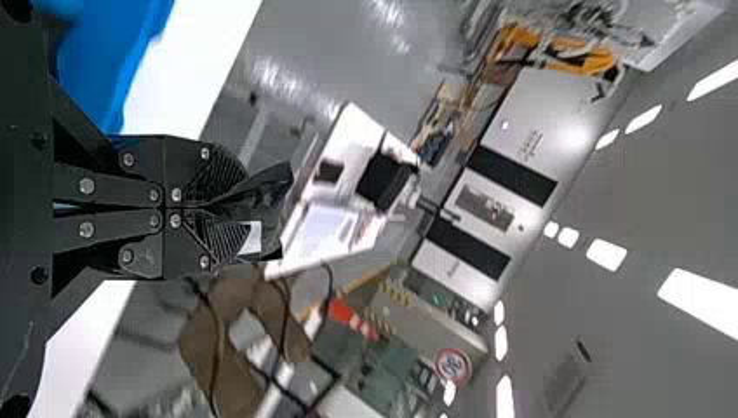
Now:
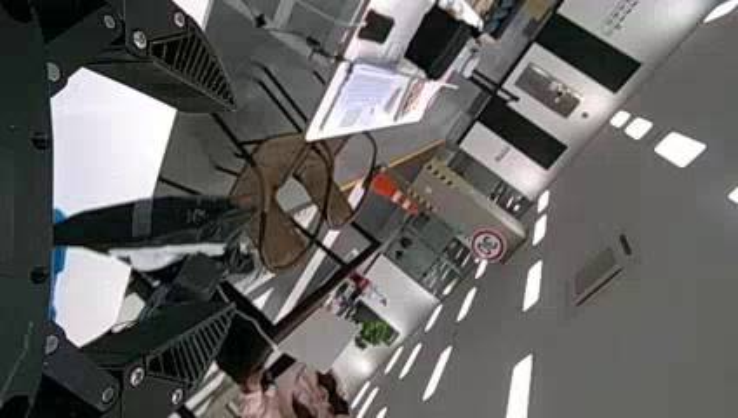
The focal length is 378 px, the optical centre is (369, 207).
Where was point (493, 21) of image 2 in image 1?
[428, 153]
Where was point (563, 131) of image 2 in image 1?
[504, 243]
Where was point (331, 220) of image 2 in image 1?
[289, 355]
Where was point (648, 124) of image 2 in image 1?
[575, 233]
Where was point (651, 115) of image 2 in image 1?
[576, 225]
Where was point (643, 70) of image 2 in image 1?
[560, 187]
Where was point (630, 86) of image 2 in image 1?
[553, 200]
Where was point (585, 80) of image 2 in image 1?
[514, 198]
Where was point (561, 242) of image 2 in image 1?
[524, 355]
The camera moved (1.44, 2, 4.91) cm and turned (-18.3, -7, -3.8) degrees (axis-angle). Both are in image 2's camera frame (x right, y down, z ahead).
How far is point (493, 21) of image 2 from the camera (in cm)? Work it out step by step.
In image 1: (428, 153)
Lens distortion: small
With the camera's turn undone = (428, 153) rotated by (18.3, 7, 3.8) degrees = (494, 22)
Shift in x = 494 − 493 = 1 px, too small to triangulate
Depth ≈ 451.1 cm
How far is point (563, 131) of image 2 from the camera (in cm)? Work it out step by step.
In image 1: (504, 243)
Lens distortion: small
With the camera's turn undone = (504, 243) rotated by (18.3, 7, 3.8) degrees = (563, 131)
Shift in x = 563 − 563 = 0 px, too small to triangulate
Depth ≈ 818.1 cm
